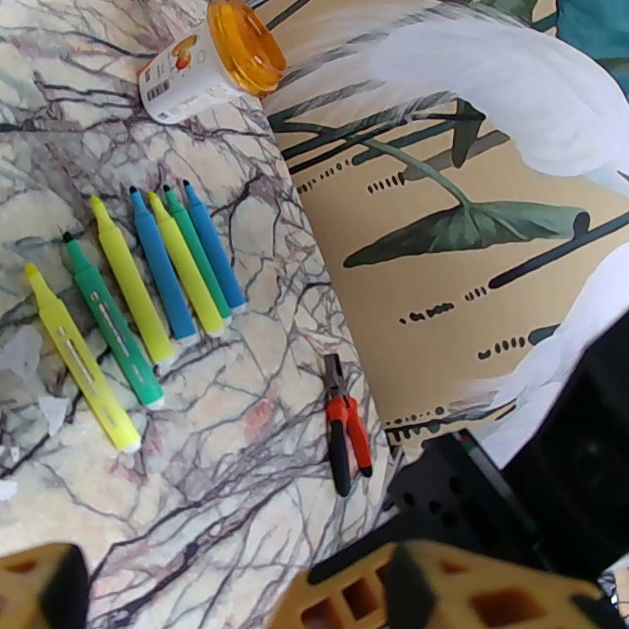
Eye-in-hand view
- Would the blue pen at x=176, y=308 appear on the left or right if this photo were shown mirrored?
= right
- Suppose you stand behind the camera facing the same way. Which shoulder, right or left, is the blue pen at x=176, y=308 farther from?
= right
- To line up the gripper with the green pen at x=110, y=320, which way, left or right, should the green pen at x=110, y=320 be moved in the camera's view?
= right
